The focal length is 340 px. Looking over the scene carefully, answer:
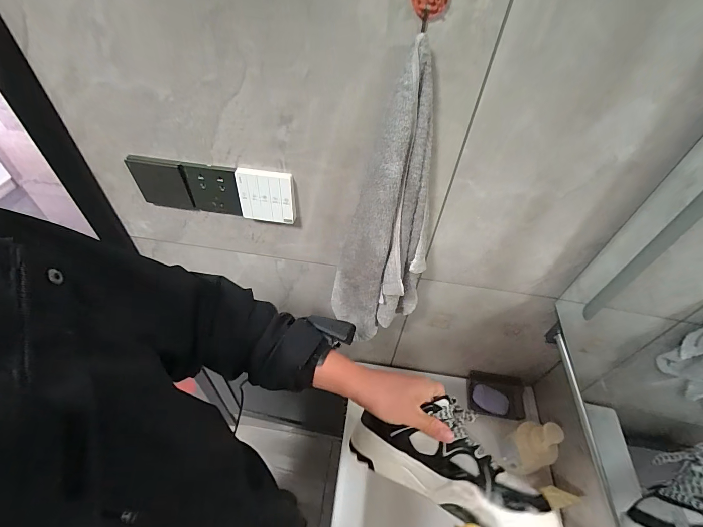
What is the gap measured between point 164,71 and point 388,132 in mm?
287

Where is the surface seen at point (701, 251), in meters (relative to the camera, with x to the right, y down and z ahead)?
(0.504, -0.018, 0.489)

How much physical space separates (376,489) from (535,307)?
2.407 feet

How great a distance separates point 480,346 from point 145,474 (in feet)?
2.241

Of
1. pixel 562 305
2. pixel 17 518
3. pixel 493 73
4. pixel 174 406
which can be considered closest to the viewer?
pixel 17 518

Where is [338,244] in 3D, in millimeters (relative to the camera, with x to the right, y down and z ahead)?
(-23, -33, 601)

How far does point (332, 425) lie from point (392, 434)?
0.804 metres

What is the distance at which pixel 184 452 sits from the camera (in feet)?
0.995

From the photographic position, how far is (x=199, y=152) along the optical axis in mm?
500

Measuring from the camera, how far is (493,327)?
28.18 inches

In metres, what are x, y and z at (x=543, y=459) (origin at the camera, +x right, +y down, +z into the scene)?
(0.366, 0.375, 0.649)

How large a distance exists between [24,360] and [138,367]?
0.315 feet

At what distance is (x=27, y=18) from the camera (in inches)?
15.32

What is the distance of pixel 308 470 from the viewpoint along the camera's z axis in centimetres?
140.8

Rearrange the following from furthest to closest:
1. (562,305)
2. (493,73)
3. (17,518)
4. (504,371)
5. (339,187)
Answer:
(504,371)
(562,305)
(339,187)
(493,73)
(17,518)

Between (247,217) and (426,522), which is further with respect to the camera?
(426,522)

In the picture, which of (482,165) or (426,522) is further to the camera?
(426,522)

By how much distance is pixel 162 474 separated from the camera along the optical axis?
0.902 ft

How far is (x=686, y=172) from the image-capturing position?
1.344 ft

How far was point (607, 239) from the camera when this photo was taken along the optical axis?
49.8 cm

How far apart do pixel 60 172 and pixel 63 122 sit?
88mm

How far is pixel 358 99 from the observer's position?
0.417 meters
